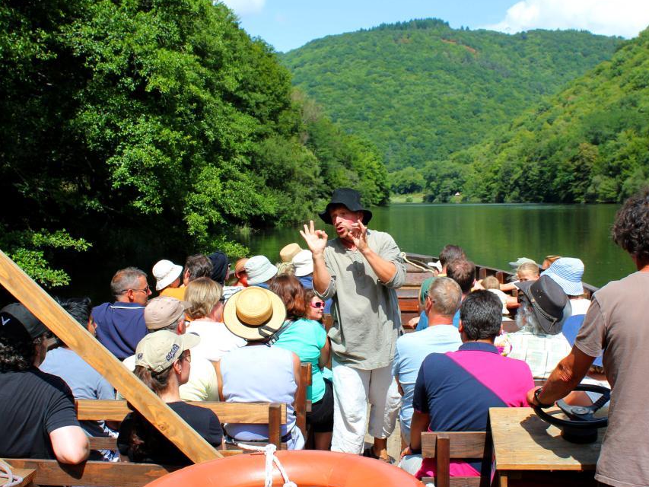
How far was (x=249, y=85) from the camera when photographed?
34.1m

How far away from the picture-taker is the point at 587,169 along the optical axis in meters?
76.5

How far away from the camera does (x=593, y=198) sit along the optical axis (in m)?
74.2

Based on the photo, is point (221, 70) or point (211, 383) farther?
point (221, 70)

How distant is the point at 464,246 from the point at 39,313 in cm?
3325

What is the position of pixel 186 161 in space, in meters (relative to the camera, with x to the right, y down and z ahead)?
(-3.59, -2.13, 17.08)

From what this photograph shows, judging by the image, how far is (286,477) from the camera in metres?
1.84

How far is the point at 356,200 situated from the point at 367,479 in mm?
2239

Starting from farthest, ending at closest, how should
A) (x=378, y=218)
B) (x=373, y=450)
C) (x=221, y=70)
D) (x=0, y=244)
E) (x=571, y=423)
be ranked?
(x=378, y=218), (x=221, y=70), (x=0, y=244), (x=373, y=450), (x=571, y=423)

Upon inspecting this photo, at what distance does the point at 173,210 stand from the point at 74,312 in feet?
41.8

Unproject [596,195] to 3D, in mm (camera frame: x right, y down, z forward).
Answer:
(30983, -5410, 73233)

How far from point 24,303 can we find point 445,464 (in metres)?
1.73

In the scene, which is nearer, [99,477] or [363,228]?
[99,477]

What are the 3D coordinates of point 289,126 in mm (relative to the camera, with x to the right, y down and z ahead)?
(-2227, -7448, 41612)

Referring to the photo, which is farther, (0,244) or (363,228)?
(0,244)

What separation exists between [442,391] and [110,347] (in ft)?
8.26

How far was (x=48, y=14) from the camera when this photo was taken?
1225 centimetres

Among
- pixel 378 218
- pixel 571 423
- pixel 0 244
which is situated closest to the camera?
pixel 571 423

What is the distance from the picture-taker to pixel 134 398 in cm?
247

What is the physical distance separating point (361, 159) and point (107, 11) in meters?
64.5

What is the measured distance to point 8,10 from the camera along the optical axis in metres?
10.6

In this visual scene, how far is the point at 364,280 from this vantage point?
3.81m

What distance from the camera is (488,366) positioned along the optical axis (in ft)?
9.68
